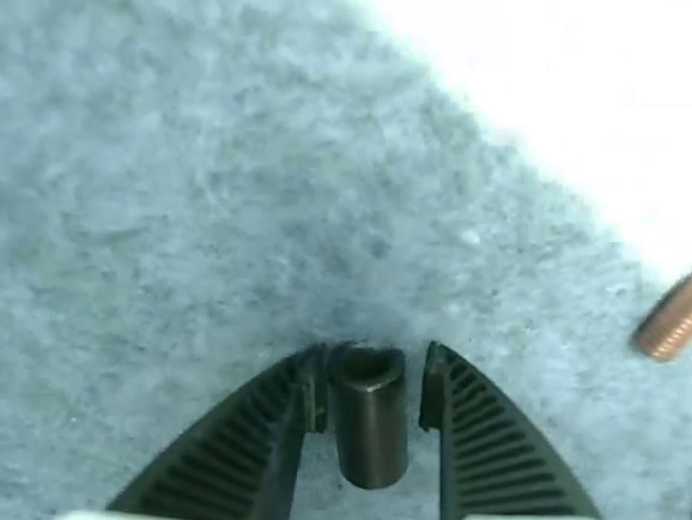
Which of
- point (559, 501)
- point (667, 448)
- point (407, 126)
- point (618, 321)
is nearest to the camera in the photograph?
point (559, 501)

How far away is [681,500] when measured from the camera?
0.497 ft

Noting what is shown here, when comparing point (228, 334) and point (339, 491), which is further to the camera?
point (339, 491)

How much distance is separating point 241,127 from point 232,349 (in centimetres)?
5.4

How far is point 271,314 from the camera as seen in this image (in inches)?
4.89

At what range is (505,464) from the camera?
0.289ft

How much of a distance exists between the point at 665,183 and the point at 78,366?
137mm

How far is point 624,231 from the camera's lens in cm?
10.9

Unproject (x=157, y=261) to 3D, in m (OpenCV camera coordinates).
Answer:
(-0.040, 0.000, 0.118)

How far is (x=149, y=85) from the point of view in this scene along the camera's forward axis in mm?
99

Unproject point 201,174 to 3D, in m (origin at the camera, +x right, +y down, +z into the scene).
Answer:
(-0.028, -0.017, 0.107)

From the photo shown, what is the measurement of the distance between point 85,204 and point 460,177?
7.5 cm

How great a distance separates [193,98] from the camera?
0.328 feet

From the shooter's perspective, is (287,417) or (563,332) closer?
(287,417)

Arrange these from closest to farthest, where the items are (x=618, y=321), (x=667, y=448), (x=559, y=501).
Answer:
1. (x=559, y=501)
2. (x=618, y=321)
3. (x=667, y=448)

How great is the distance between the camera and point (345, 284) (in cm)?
11.9

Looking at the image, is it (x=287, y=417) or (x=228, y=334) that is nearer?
(x=287, y=417)

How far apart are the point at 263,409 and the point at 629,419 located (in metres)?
0.095

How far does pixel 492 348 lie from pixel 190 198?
0.247ft

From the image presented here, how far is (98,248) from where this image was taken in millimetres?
117

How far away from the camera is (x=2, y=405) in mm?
144

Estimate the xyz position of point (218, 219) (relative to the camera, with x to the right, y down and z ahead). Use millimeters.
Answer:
(-26, -8, 112)
